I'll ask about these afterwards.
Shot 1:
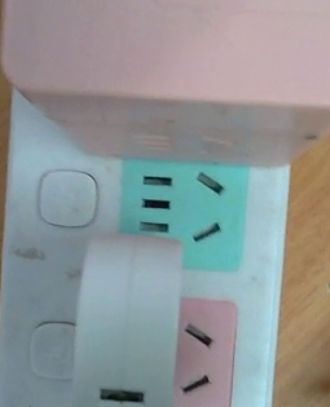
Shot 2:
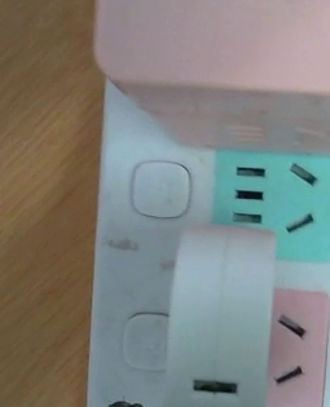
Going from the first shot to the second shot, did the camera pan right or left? Left.
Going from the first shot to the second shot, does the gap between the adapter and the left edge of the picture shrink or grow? Grow.
